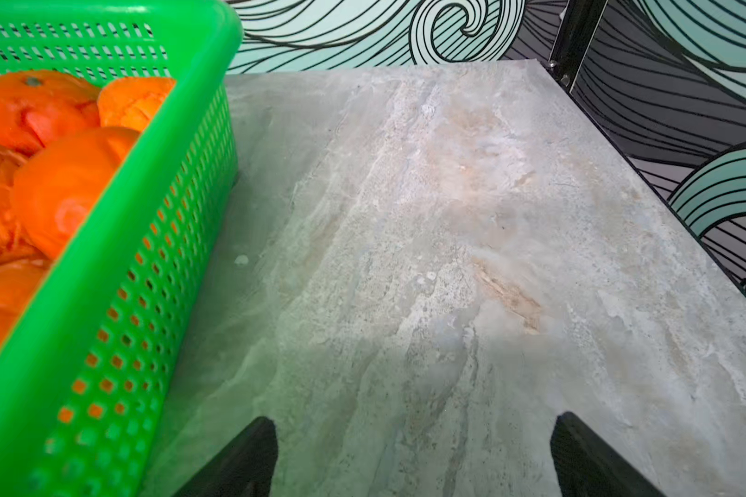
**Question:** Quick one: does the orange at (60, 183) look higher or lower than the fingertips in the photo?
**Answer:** The orange at (60, 183) is higher in the photo.

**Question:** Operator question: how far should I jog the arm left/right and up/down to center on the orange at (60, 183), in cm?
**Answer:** Adjust 15.2 centimetres to the left and 5.3 centimetres up.

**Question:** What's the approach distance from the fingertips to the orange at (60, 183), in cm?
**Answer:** Approx. 7.0 centimetres.

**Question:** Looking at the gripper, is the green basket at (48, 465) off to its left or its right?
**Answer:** Should be left.

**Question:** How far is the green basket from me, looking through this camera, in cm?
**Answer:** I'd say 8.6 centimetres.

